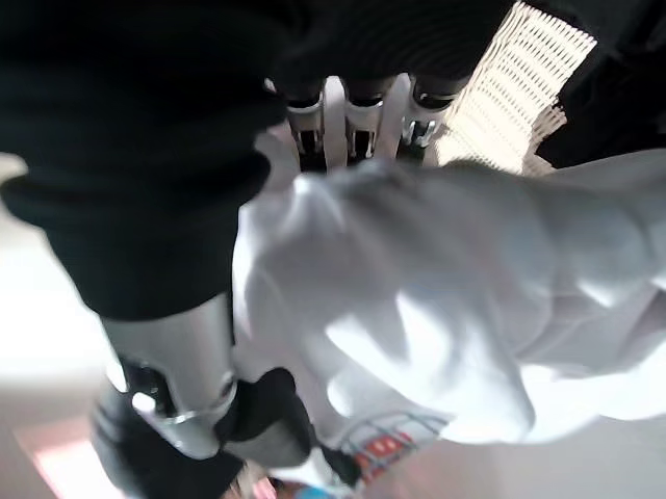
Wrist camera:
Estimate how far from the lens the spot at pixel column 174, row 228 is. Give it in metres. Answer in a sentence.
The depth of the spot at pixel column 174, row 228 is 0.076 metres.

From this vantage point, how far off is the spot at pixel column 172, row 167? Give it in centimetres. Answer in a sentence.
The camera sees the spot at pixel column 172, row 167 at a depth of 6.9 centimetres.

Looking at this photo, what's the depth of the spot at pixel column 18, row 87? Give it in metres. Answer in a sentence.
The spot at pixel column 18, row 87 has a depth from the camera of 0.072 metres.

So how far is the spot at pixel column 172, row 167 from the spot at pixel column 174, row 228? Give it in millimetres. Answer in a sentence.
The distance from the spot at pixel column 172, row 167 to the spot at pixel column 174, row 228 is 14 millimetres.

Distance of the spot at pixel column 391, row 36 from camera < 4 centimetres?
no

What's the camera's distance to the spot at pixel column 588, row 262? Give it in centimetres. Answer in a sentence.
In this image, the depth of the spot at pixel column 588, row 262 is roughly 12.9 centimetres.

